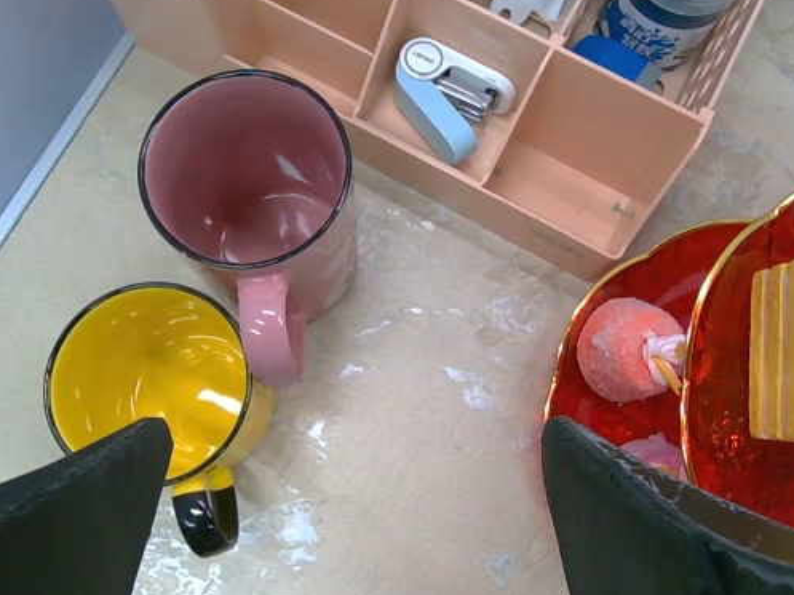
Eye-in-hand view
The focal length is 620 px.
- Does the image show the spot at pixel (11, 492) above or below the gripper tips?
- below
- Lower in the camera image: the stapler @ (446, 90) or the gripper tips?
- the gripper tips
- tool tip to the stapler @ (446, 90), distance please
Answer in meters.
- 0.248 m
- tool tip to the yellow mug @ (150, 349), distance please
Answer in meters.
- 0.214 m
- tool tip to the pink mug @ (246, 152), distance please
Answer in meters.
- 0.200 m
